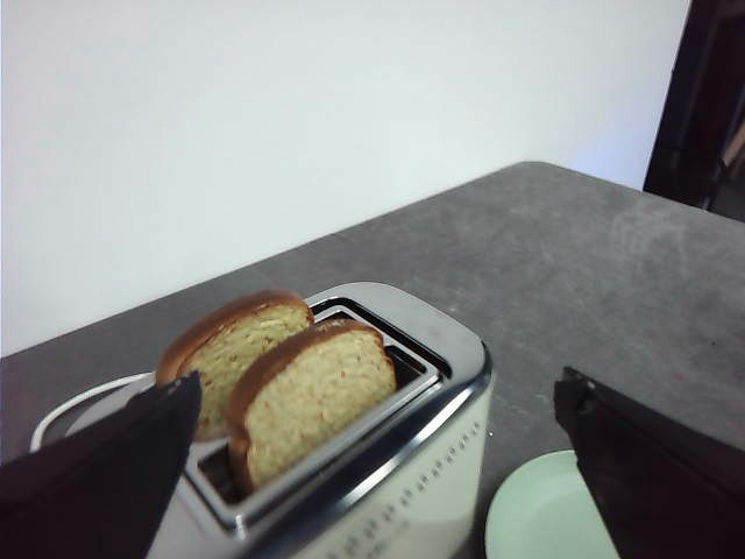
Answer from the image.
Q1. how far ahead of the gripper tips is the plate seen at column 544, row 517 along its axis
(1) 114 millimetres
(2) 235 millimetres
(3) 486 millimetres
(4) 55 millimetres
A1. (2) 235 millimetres

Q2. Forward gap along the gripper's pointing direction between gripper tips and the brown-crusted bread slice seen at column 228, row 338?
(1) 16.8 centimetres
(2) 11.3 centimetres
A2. (1) 16.8 centimetres

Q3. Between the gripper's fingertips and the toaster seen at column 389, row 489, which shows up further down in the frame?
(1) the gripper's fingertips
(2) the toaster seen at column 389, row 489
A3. (2) the toaster seen at column 389, row 489

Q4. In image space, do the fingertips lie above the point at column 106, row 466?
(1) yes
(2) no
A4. (1) yes

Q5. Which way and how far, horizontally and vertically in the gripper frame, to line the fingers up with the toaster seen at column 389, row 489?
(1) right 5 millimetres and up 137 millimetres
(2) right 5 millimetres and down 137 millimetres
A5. (2) right 5 millimetres and down 137 millimetres

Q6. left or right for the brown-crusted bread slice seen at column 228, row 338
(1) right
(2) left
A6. (2) left

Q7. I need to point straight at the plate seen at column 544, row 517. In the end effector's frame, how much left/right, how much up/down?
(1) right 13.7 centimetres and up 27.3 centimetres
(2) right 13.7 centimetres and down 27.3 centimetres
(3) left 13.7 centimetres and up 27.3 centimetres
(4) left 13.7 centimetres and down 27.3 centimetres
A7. (2) right 13.7 centimetres and down 27.3 centimetres

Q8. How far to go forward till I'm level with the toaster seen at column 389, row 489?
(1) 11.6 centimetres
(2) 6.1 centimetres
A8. (1) 11.6 centimetres

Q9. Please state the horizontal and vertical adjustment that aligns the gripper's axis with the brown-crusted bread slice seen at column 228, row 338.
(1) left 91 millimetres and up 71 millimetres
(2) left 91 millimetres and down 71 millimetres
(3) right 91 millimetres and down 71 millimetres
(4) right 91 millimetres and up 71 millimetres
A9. (2) left 91 millimetres and down 71 millimetres

